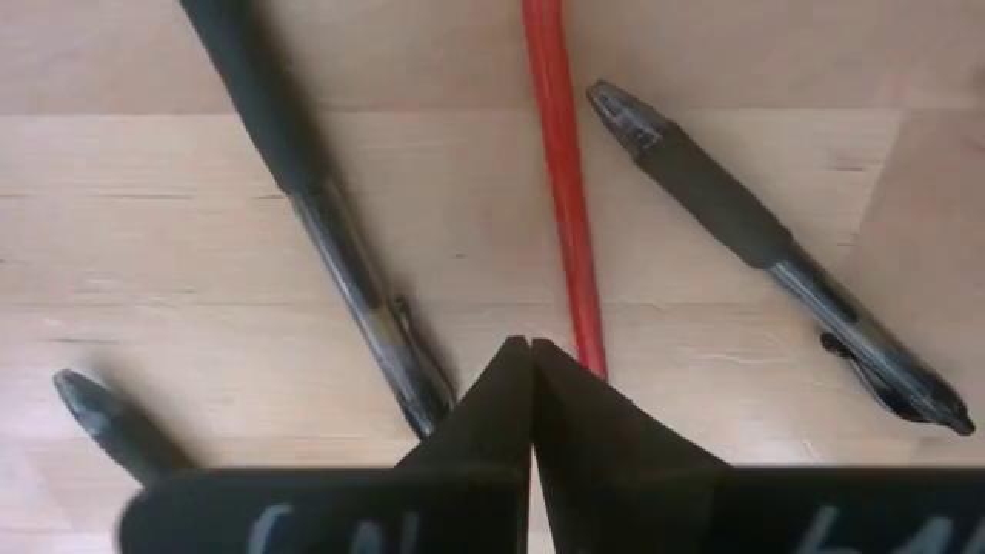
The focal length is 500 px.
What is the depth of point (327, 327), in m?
0.13
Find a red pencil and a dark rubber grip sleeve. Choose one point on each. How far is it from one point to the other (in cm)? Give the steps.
Red pencil: at (579, 270), depth ~ 11.6 cm
Dark rubber grip sleeve: at (674, 162), depth ~ 10.0 cm
Difference in the image plane ~ 2.7 cm
Depth difference = 11.6 - 10.0 = 1.6 cm
Straight-line distance = sqrt(difference in the image plane**2 + depth difference**2) = sqrt(2.7**2 + 1.6**2) = 3.1 cm
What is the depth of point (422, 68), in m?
0.10
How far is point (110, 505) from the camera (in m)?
0.17
